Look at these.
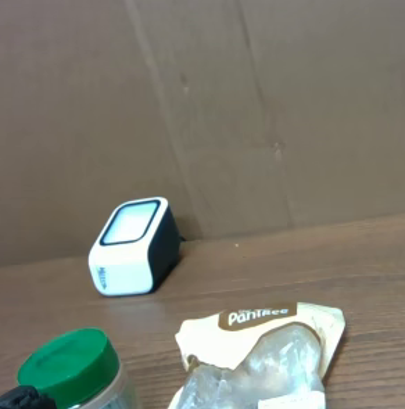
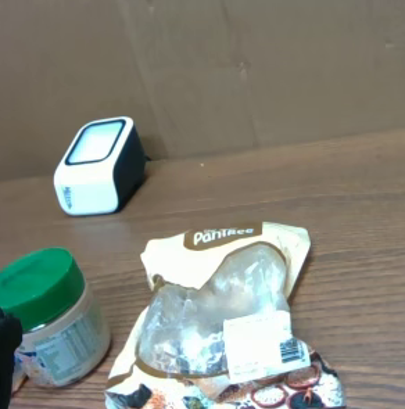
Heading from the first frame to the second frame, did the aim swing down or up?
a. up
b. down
b
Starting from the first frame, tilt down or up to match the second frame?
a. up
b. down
b
